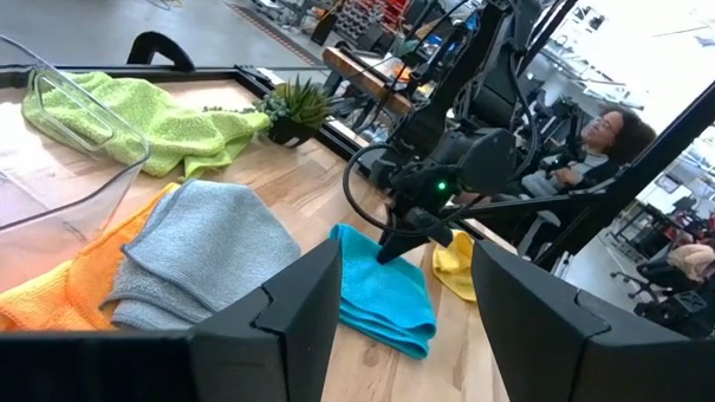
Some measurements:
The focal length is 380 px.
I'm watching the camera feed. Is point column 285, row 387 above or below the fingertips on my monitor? below
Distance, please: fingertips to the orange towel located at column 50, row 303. 27.1 cm
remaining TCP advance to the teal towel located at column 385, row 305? 28.3 cm
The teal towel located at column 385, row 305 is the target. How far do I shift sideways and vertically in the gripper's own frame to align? left by 0.4 cm, down by 22.5 cm
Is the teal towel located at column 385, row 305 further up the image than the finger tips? no
